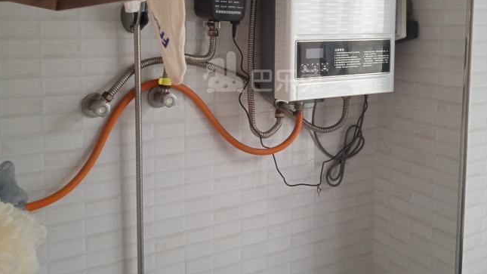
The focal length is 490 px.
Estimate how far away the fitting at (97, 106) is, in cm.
99.6
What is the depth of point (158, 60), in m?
1.026
